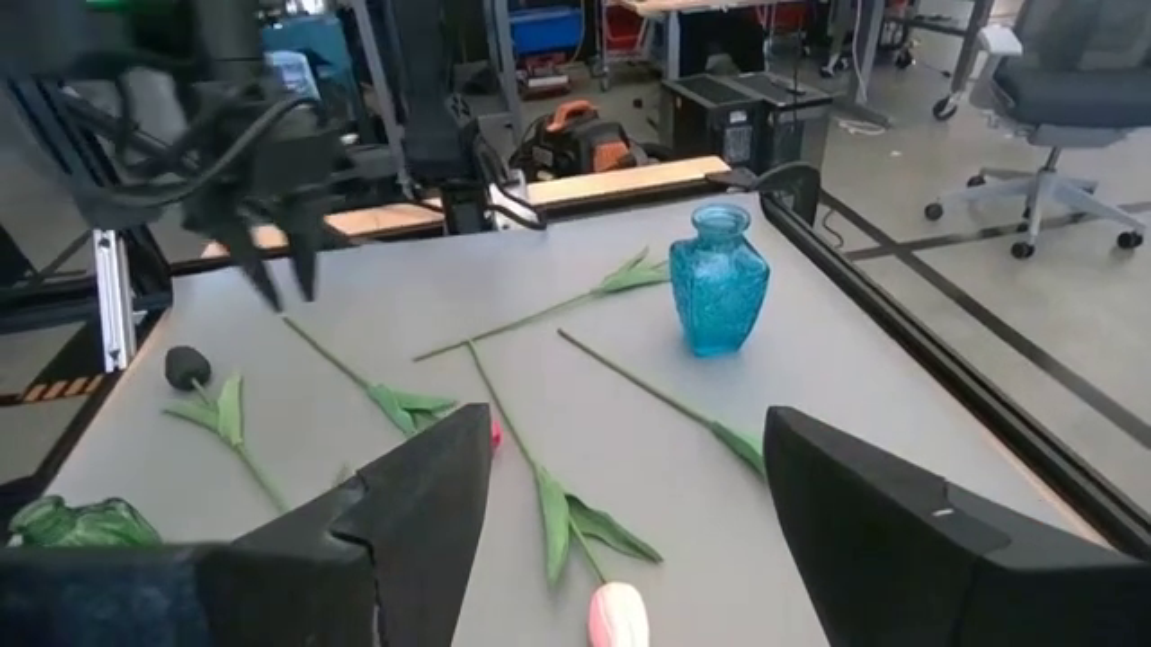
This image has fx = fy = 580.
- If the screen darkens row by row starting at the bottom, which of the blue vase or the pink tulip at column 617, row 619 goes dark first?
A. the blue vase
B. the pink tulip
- B. the pink tulip
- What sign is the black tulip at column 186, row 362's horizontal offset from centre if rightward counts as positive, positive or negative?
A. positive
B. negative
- B. negative
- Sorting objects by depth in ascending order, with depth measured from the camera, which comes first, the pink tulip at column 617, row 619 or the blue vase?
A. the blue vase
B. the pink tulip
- B. the pink tulip
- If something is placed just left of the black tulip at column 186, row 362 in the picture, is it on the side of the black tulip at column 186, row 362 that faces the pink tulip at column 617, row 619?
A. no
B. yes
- A. no
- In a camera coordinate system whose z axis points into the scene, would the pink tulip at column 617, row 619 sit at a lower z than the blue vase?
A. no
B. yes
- B. yes
